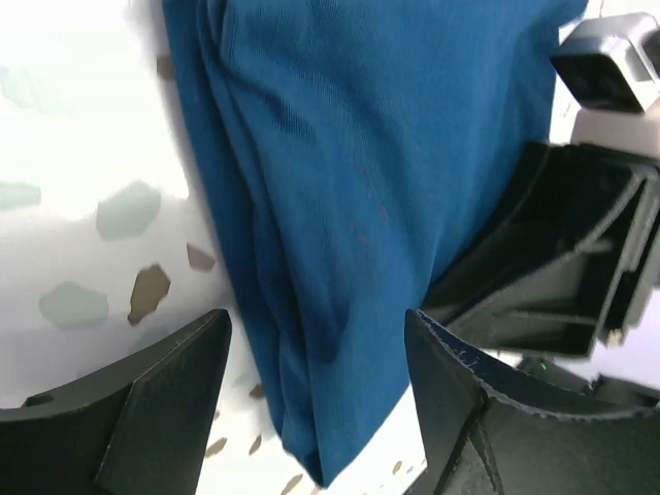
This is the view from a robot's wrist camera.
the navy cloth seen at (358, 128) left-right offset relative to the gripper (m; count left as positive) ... -0.016
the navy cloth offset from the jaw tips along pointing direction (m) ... 0.044
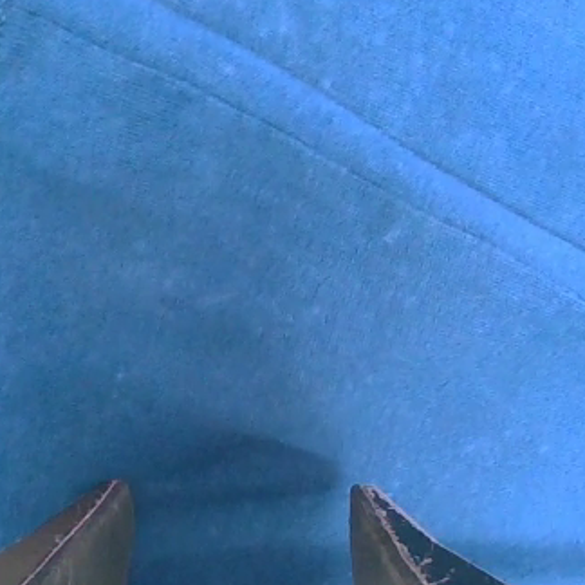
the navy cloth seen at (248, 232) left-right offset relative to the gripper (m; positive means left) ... -0.003
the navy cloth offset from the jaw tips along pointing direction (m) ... 0.032
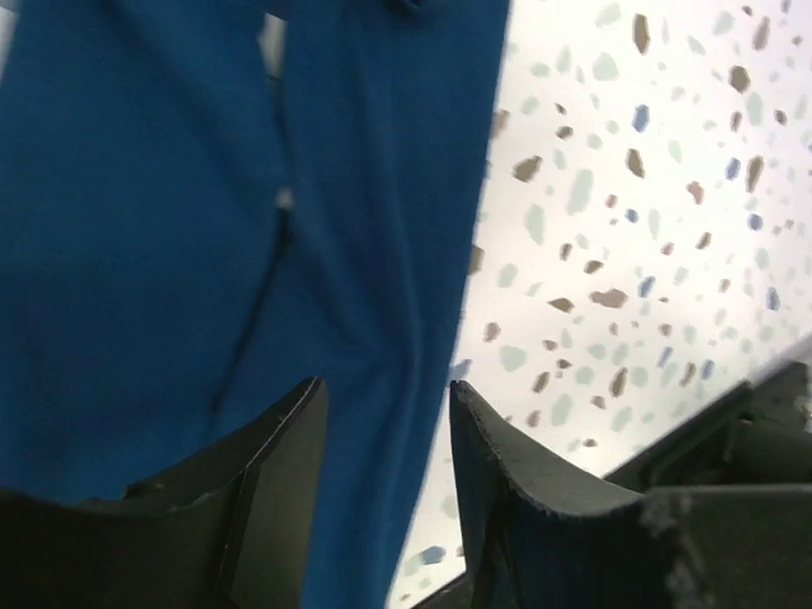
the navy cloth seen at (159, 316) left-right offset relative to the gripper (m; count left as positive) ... 0.090
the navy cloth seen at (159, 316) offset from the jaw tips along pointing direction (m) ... 0.044
